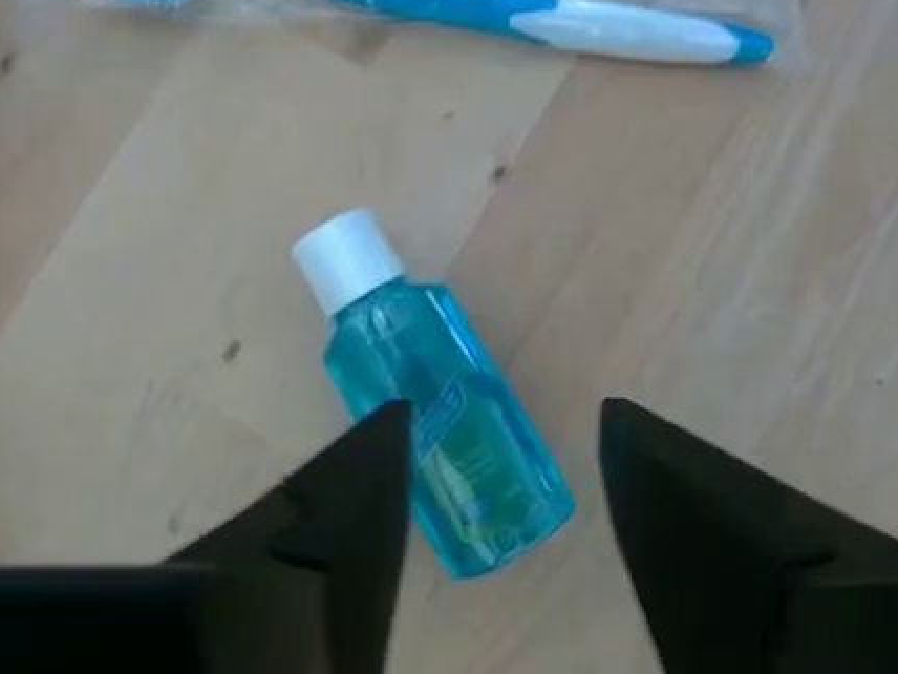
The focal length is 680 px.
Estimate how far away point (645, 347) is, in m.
0.17
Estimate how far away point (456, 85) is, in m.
0.18
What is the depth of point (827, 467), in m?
0.17
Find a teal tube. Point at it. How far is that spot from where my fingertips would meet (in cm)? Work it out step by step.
Where the fingertips would meet: pixel (502, 421), depth ≈ 11.0 cm
Teal tube: pixel (435, 423), depth ≈ 15.4 cm
Forward = object depth − fingertip depth = 15.4 − 11.0 = 4.4 cm
Right of the fingertips ≈ -1.1 cm
Down from the fingertips ≈ 0.8 cm
Distance = √(forward² + right² + down²) = √(4.4² + (-1.1)² + 0.8²) = 4.6 cm
